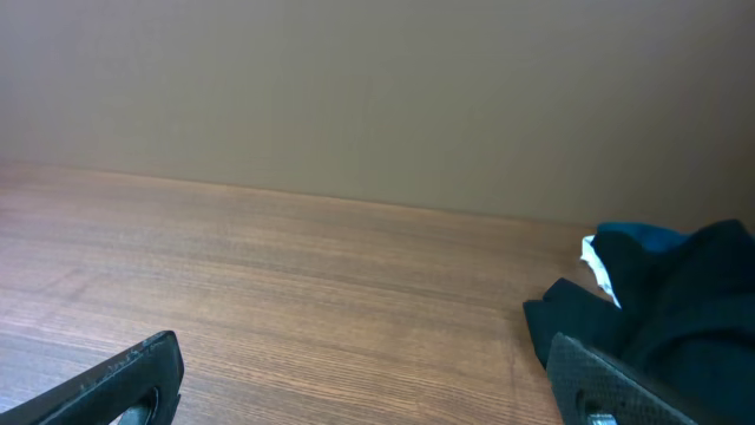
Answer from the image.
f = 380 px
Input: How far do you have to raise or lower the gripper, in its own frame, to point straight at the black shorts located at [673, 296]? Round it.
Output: Move the gripper 6 inches down.
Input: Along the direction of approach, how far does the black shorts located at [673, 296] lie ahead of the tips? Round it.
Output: 9 inches along the approach axis.
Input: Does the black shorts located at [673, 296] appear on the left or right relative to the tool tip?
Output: Right, as far as I can tell.
